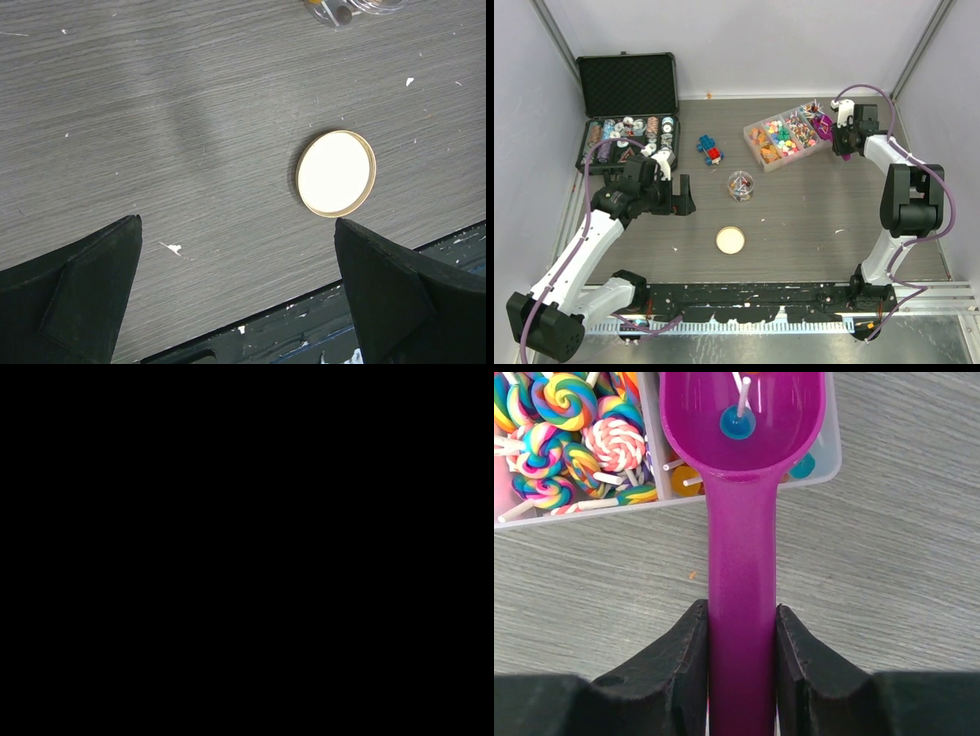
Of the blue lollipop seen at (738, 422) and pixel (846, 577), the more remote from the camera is pixel (846, 577).
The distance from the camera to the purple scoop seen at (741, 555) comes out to 12 centimeters.
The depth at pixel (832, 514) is 21 centimeters.
